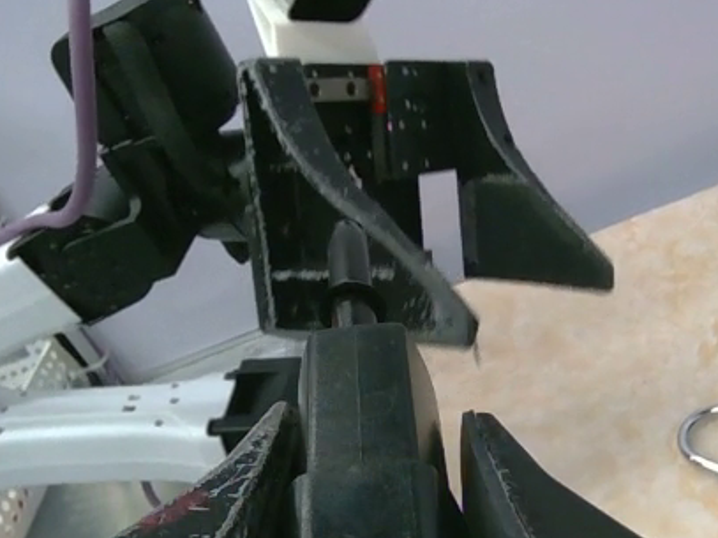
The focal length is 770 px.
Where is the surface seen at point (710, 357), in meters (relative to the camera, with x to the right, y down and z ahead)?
(0.260, 0.065, 0.544)

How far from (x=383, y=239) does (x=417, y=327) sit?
0.032 metres

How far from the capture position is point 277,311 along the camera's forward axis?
0.280 metres

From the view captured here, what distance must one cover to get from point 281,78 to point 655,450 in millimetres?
374

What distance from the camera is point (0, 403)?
485mm

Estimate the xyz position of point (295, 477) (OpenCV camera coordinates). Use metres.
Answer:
(-0.009, 0.031, 0.113)

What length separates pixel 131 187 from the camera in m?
0.373

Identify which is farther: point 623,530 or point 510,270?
point 510,270

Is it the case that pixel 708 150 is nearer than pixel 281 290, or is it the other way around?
pixel 281 290

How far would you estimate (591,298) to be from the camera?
654 millimetres

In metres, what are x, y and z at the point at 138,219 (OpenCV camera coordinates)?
(-0.105, -0.023, 0.376)

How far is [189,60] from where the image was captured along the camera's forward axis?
13.76 inches

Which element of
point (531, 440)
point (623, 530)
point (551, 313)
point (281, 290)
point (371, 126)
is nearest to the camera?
point (623, 530)

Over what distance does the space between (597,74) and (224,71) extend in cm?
46.1

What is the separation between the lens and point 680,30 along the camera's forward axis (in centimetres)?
69.3

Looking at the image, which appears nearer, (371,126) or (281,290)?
(281,290)

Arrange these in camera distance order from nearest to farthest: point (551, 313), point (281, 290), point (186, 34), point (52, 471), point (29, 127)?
point (281, 290)
point (186, 34)
point (52, 471)
point (551, 313)
point (29, 127)

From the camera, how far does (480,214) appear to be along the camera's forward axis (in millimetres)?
334

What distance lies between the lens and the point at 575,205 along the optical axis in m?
0.776

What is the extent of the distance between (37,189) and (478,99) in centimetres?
53.8

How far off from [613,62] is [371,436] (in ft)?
2.229

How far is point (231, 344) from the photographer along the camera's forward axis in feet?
2.711

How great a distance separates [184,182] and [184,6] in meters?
0.077
